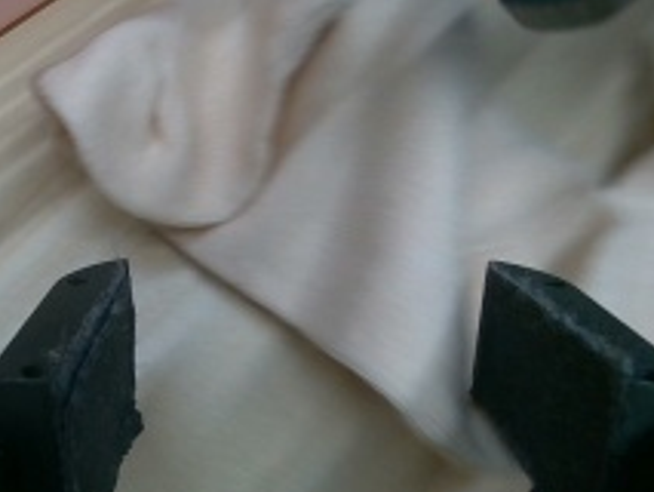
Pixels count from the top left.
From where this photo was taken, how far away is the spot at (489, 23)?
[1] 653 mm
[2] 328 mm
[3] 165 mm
[3]
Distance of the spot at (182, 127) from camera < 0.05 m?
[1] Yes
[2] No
[2]
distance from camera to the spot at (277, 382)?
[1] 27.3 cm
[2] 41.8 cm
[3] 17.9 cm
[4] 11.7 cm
[4]
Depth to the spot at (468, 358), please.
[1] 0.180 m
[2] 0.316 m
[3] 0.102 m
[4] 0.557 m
[3]
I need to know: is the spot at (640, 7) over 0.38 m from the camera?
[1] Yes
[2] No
[2]
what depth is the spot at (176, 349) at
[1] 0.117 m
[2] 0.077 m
[1]
